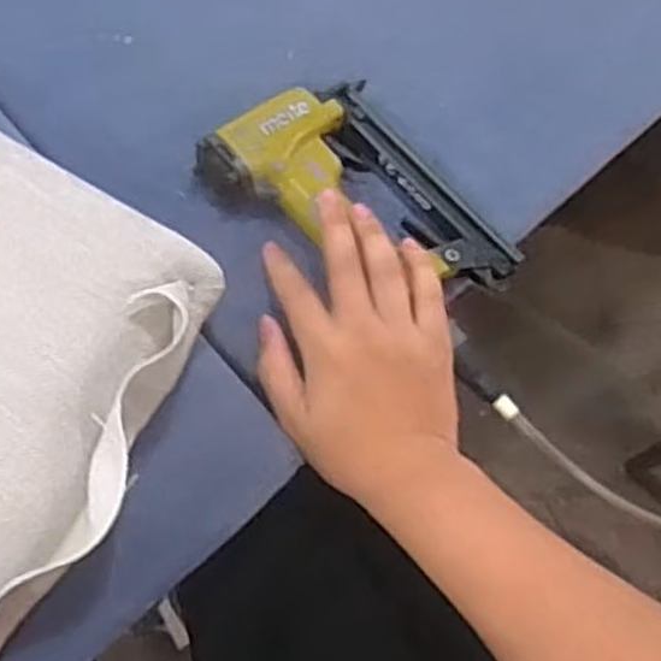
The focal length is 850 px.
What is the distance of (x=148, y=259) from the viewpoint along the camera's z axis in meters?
0.469

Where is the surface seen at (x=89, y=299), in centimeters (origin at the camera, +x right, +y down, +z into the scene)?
(-12.9, -1.7, 44.9)

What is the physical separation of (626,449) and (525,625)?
1.073 m

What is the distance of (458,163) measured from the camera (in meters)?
0.643

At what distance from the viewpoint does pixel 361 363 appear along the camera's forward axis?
511 millimetres

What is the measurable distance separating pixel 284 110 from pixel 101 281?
0.195 metres

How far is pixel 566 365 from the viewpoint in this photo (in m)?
1.445

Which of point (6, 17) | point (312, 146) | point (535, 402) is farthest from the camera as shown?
point (535, 402)

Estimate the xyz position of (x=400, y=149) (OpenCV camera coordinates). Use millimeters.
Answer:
(49, -128, 601)

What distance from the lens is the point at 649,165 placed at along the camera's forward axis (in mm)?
1813

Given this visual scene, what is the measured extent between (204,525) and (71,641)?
9.2 centimetres

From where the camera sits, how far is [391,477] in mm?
495

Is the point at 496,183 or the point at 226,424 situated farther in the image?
the point at 496,183

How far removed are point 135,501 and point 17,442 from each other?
0.300 ft

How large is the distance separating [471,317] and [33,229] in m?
1.082

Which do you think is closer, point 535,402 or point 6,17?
point 6,17

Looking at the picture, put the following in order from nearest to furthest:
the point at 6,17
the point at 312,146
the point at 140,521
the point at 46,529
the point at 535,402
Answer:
the point at 46,529 < the point at 140,521 < the point at 312,146 < the point at 6,17 < the point at 535,402

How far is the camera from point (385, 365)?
0.512 meters

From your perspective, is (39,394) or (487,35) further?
(487,35)

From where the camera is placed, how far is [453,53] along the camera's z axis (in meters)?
0.683

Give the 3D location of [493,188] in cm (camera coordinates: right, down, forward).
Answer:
(11.9, -10.6, 64.0)

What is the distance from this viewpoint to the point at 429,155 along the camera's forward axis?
2.091 ft

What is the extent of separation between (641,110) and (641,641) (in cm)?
43.8
